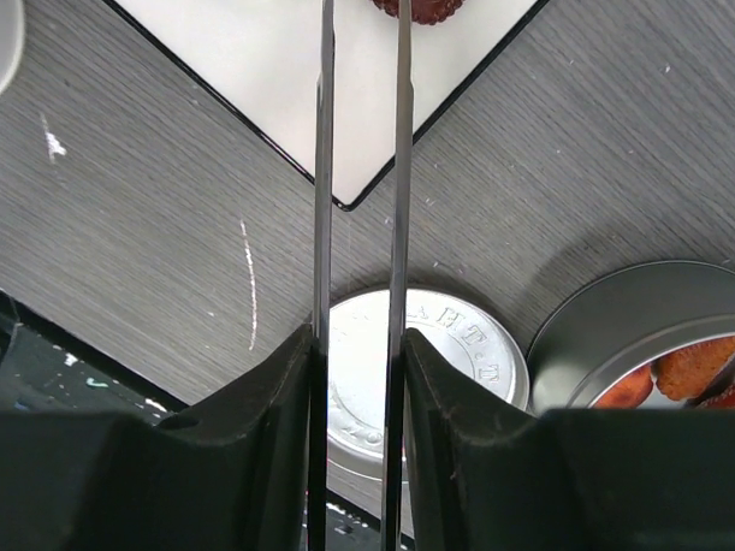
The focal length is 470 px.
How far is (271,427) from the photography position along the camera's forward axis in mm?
71

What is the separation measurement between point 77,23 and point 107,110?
0.119 feet

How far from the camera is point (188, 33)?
19.0 centimetres

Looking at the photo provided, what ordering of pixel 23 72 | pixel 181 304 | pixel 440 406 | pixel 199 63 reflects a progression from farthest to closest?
pixel 181 304, pixel 23 72, pixel 199 63, pixel 440 406

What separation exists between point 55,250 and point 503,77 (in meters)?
0.245

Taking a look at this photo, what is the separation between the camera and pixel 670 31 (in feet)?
0.638

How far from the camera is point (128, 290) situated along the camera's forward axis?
26.3 centimetres

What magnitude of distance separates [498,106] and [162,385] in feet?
0.815

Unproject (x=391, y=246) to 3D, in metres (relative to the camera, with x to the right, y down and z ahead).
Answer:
(0.012, -0.015, 0.242)

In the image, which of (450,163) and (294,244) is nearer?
(450,163)

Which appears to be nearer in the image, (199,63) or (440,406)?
(440,406)

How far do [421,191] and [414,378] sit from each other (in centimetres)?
14.4

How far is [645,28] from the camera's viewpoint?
0.638 feet

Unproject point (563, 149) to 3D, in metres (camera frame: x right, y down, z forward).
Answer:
(0.090, -0.058, 0.217)

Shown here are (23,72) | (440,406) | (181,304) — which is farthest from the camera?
(181,304)

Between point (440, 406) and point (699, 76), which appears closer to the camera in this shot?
point (440, 406)

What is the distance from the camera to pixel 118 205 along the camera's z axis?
9.47 inches

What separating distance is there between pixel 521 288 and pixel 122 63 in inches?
8.67

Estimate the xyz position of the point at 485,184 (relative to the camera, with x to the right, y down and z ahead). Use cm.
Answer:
(5.6, -4.3, 22.6)

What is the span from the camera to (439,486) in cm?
6.0

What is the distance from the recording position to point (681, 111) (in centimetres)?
20.7

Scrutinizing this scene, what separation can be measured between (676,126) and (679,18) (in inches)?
1.72

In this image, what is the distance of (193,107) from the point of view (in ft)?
0.714
